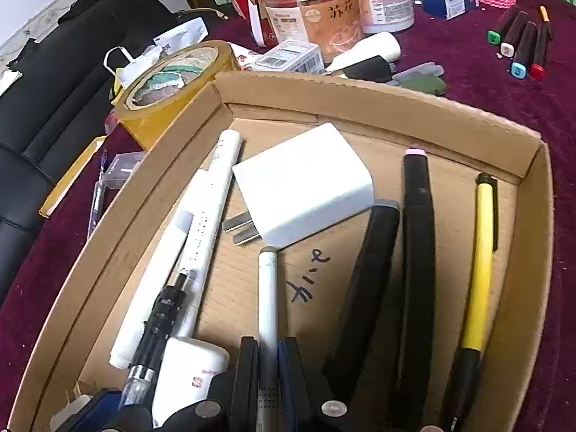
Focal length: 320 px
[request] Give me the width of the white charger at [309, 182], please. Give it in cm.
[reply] 4.7 cm
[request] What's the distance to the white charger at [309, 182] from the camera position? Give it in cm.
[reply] 13.8 cm
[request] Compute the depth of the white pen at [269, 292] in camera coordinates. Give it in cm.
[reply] 13.6 cm
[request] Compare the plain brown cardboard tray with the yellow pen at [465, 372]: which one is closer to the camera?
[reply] The yellow pen
